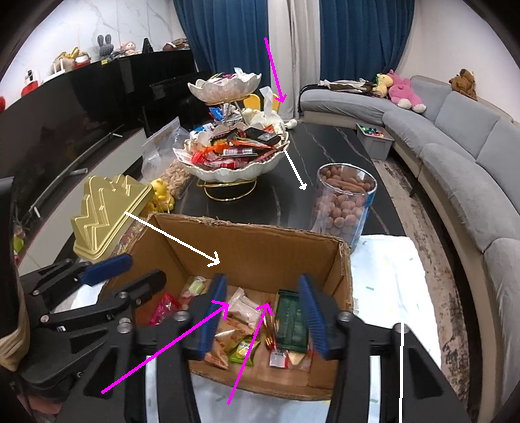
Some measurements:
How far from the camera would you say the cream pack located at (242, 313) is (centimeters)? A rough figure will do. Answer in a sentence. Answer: In camera coordinates, the cream pack located at (242, 313) has a depth of 25 centimetres.
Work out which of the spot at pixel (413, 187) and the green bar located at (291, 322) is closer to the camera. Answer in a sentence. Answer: Between the green bar located at (291, 322) and the spot at pixel (413, 187), the nearer to the camera turns out to be the green bar located at (291, 322).
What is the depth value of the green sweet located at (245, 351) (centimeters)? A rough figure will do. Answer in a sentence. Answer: The green sweet located at (245, 351) lies at roughly 22 centimetres from the camera.
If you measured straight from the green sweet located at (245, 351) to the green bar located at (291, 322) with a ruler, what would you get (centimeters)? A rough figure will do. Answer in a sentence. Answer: distance from the green sweet located at (245, 351) to the green bar located at (291, 322) is roughly 7 centimetres
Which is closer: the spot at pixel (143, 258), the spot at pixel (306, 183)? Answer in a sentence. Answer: Of the spot at pixel (143, 258) and the spot at pixel (306, 183), the one in front from the camera's view is the spot at pixel (143, 258).
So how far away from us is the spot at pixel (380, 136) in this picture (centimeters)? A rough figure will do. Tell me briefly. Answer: The spot at pixel (380, 136) sits 129 centimetres from the camera.
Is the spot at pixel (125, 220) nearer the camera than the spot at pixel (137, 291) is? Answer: No.
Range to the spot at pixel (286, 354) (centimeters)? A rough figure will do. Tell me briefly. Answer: The depth of the spot at pixel (286, 354) is 22 centimetres.
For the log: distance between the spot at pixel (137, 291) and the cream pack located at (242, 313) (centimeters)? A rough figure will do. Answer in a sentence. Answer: Taking depth into account, the spot at pixel (137, 291) and the cream pack located at (242, 313) are 17 centimetres apart.
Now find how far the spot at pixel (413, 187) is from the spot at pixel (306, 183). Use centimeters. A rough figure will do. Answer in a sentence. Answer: A string stretched from the spot at pixel (306, 183) to the spot at pixel (413, 187) would measure 102 centimetres.
